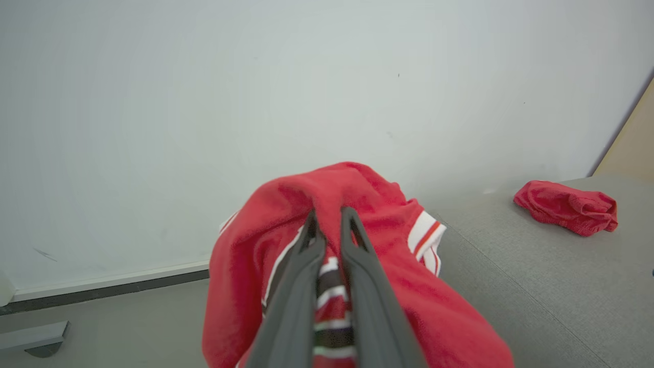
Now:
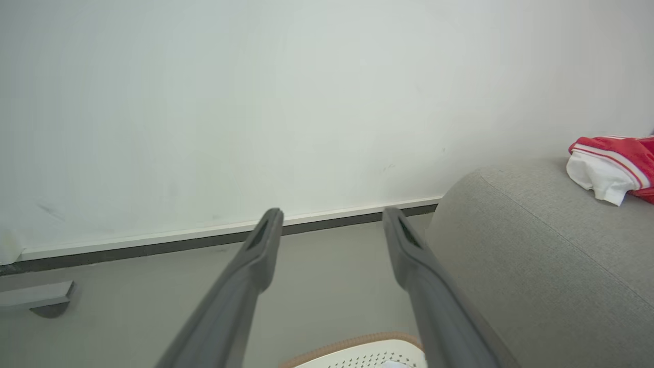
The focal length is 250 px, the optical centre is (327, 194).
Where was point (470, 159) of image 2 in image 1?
[435, 190]
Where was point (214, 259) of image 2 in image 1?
[202, 293]
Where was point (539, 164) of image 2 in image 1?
[486, 202]
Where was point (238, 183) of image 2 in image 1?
[225, 222]
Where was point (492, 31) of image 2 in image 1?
[445, 87]
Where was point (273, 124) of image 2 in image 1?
[258, 170]
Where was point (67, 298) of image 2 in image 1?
[63, 338]
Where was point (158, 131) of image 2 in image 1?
[152, 180]
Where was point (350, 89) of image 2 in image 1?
[326, 138]
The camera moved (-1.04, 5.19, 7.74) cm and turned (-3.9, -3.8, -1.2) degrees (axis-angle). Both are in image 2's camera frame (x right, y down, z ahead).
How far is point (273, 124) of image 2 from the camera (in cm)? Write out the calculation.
Match in image 1: (258, 170)
Lens distortion: small
With the camera's turn undone = (258, 170) rotated by (3.9, 3.8, 1.2) degrees = (276, 152)
Disparity in y = 152 - 124 = 28 px
Pixels from centre = 152 - 194 = -42 px
Depth = (focal length · move down - pixels from centre · move ahead) / disparity = (250 · 5.19 - (-42) · 7.74) / 28 = (1297.5 - (-325.08)) / 28 = 1622.58 / 28 = 57.9 cm
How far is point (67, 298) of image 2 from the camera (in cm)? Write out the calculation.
Match in image 1: (63, 338)
Lens distortion: too large to triangulate
Depth ≈ 48.7 cm
